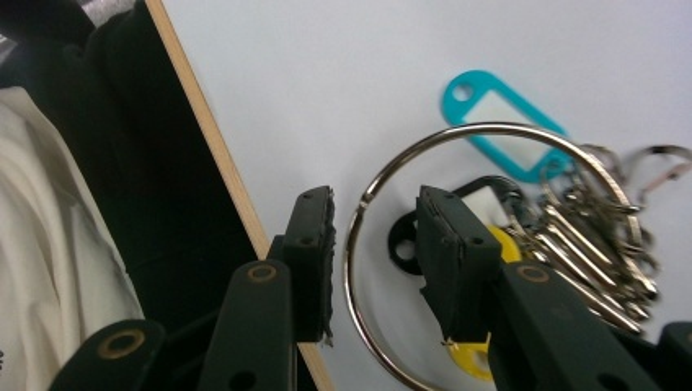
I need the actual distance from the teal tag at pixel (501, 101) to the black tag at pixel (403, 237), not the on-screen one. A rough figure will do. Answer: 6 cm.
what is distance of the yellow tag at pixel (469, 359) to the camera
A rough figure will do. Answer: 11 cm.
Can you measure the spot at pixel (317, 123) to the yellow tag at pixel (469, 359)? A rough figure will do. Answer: 10 cm.
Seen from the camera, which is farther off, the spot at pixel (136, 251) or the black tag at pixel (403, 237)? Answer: The spot at pixel (136, 251).
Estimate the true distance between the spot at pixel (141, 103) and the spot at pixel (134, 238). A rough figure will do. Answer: 9 cm.
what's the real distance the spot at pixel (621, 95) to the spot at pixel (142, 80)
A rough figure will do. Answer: 28 cm.
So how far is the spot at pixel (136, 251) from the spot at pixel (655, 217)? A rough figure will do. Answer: 26 cm.
